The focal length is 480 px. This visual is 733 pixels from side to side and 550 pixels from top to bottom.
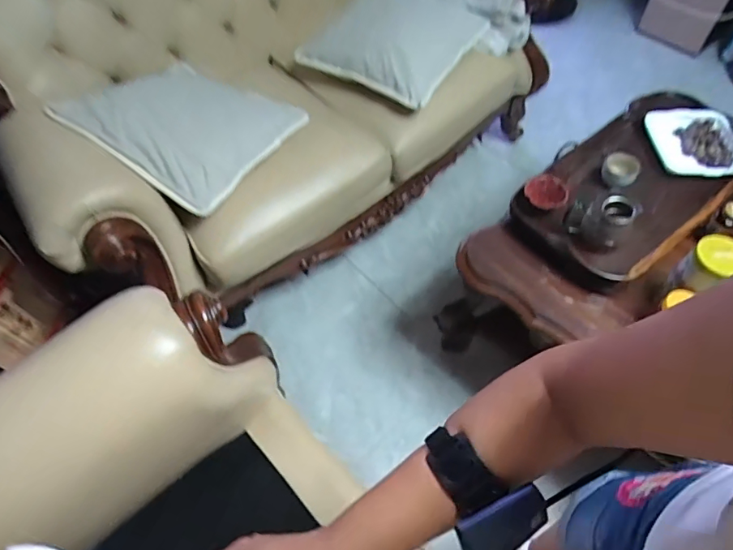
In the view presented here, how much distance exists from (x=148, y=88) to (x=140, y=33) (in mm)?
212

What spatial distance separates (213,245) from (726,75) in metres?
2.399

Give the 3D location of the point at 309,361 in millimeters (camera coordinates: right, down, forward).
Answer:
(-175, 265, 1463)

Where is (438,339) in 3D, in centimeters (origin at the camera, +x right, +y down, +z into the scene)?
(23.3, 20.9, 154.8)

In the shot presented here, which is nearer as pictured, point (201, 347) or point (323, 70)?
point (201, 347)

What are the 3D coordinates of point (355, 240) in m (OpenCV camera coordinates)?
(-0.035, -0.111, 1.537)

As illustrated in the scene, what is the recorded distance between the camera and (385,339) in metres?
1.551

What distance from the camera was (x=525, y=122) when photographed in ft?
6.487

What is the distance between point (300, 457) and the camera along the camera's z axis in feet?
3.312

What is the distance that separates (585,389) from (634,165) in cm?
93.2

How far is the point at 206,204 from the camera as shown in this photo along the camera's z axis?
3.637ft

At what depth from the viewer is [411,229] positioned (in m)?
1.771

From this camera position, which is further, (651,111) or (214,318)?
(651,111)

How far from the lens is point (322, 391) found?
1.424 m

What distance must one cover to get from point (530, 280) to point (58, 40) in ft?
4.363

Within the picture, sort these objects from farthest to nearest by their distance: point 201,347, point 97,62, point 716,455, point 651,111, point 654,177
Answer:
point 97,62 → point 651,111 → point 654,177 → point 201,347 → point 716,455

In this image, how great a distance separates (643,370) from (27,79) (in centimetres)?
152.9

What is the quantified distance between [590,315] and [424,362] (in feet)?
2.100

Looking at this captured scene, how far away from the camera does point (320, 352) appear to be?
148.5 centimetres

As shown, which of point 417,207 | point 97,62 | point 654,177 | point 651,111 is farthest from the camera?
point 417,207

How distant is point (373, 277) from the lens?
5.604ft

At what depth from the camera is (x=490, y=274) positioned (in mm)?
1045
